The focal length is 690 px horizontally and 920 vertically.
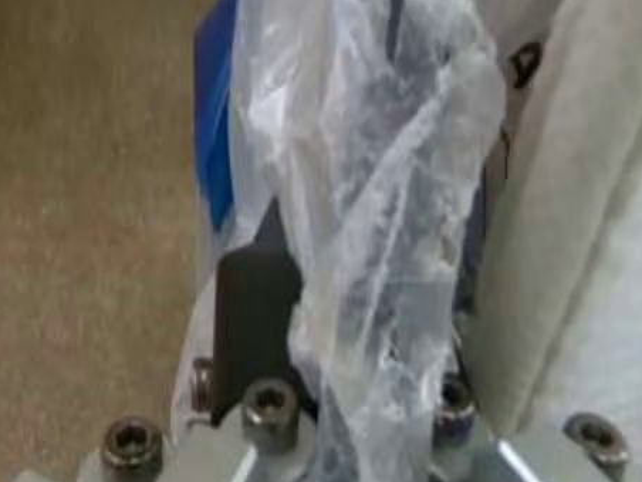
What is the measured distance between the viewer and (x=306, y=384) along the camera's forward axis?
10.2 cm

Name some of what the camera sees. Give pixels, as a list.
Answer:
- crinkly plastic bag [375, 152]

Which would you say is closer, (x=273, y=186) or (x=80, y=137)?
(x=273, y=186)

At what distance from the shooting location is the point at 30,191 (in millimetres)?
560

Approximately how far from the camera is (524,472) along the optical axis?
8.9cm

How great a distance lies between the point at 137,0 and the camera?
725 mm

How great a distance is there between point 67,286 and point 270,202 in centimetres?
45.9

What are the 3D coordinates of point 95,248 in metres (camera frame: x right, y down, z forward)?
(-0.187, 0.005, 0.558)

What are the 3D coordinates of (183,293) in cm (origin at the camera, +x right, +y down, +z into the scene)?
(-11.4, 3.3, 56.7)

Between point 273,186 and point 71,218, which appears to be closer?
point 273,186

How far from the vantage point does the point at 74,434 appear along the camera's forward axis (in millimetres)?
477

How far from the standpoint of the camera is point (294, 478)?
0.093m

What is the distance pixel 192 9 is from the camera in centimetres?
74.6

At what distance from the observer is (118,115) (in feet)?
2.088

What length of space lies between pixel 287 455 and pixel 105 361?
1.475 ft

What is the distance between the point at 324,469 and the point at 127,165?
1.811 feet
